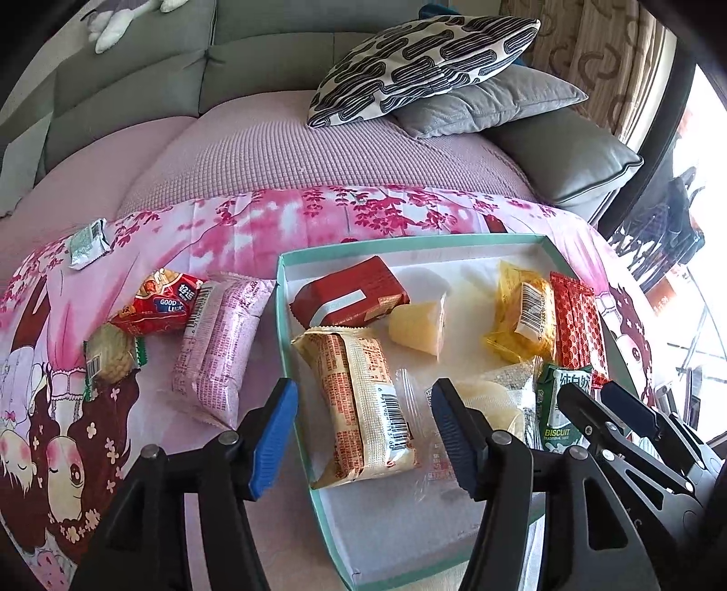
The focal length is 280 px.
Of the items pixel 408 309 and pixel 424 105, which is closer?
pixel 408 309

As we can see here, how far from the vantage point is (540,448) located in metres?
0.14

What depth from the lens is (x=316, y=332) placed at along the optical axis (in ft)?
0.52

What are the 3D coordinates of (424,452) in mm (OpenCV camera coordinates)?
(35, 79, 143)

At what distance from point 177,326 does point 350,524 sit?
0.17 m

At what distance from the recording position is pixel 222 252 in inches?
9.06

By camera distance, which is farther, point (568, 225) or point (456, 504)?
point (568, 225)

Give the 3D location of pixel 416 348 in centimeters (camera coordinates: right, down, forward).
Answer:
(3.6, 2.3, 18.3)

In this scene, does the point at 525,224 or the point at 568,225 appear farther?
the point at 568,225

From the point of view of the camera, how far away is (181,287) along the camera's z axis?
17.7 cm

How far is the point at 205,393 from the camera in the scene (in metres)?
0.14

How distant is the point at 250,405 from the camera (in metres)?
0.17

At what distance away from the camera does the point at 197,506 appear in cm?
12.2

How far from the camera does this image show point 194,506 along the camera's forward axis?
12.2 centimetres

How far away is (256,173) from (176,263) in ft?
0.55

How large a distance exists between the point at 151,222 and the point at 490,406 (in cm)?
36.6

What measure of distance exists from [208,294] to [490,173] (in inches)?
17.53

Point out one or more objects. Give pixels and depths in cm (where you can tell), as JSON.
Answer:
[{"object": "cream pack", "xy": [359, 409], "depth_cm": 13.2}, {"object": "box", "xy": [409, 242], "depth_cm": 22.8}, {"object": "pink pack", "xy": [218, 346], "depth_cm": 14.6}, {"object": "little silver-green pack", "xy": [88, 243]}, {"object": "small red bag", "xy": [159, 302], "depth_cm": 14.7}, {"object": "round cookie", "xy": [111, 359]}]
